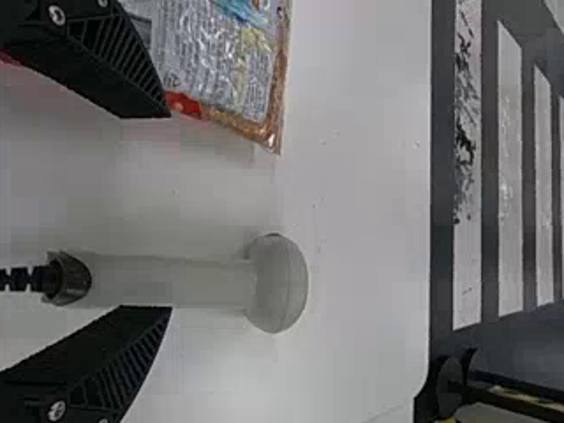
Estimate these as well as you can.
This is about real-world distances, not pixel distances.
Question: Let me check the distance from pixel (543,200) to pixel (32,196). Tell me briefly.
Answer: approx 419.2 centimeters

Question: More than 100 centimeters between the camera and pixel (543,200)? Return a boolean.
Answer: True

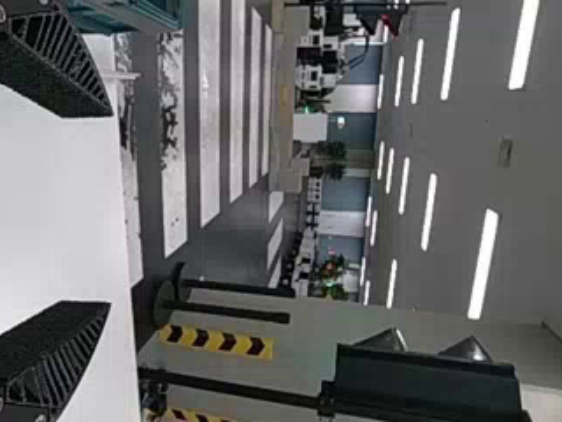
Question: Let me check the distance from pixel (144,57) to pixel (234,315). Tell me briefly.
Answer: approx 166.1 centimeters

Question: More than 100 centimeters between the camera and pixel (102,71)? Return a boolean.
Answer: False

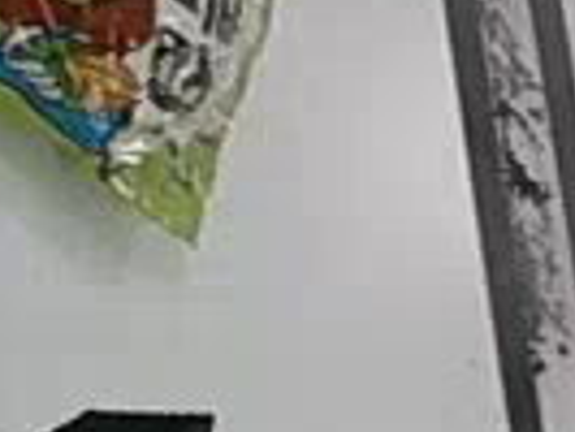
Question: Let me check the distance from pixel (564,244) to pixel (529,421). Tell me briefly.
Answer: approx 65.6 centimeters

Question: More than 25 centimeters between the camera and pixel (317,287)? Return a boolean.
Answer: True

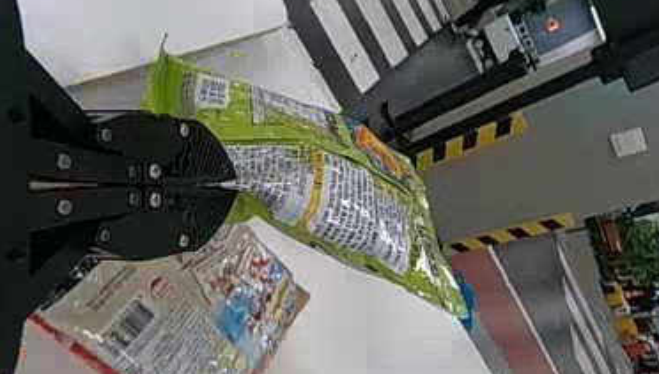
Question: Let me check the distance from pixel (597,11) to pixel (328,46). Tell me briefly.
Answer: approx 142.4 centimeters

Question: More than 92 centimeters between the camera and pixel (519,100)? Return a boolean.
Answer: True

